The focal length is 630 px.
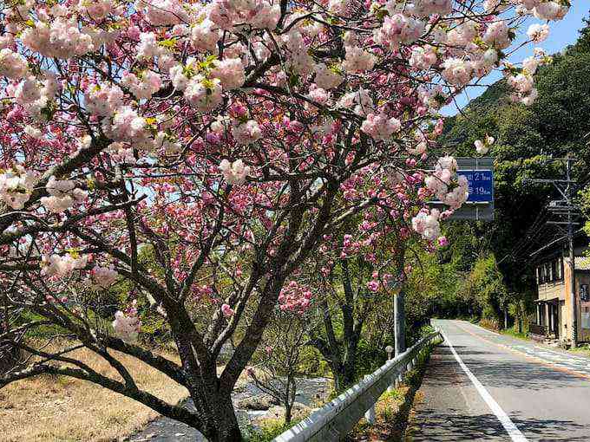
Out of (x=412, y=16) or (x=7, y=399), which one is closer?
(x=412, y=16)

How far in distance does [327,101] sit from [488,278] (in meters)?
65.8

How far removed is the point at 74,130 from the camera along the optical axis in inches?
262

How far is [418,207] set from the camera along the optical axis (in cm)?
704

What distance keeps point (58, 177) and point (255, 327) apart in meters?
3.26

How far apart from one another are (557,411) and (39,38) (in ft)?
35.3

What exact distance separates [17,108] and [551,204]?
120 ft

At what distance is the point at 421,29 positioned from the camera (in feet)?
13.0

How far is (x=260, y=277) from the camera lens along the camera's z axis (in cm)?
723

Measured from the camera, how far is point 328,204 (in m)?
6.45

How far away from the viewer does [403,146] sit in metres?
5.23

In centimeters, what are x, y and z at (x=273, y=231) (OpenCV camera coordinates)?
(-24, 13, 729)

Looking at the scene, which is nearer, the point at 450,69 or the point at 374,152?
the point at 450,69

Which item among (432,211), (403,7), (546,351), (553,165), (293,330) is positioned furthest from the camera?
(553,165)

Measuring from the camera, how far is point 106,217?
7.92 m

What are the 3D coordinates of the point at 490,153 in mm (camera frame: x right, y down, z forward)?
(17651, -6064, 56319)

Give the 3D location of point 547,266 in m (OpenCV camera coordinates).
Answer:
(21.50, 3.88, 53.10)

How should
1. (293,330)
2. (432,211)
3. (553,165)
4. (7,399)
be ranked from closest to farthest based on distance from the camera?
1. (432,211)
2. (293,330)
3. (7,399)
4. (553,165)

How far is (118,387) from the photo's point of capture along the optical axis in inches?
253

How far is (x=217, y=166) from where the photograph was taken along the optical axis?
597 cm

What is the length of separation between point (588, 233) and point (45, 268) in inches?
1167

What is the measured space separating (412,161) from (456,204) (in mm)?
2697

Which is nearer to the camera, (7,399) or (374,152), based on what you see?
(374,152)
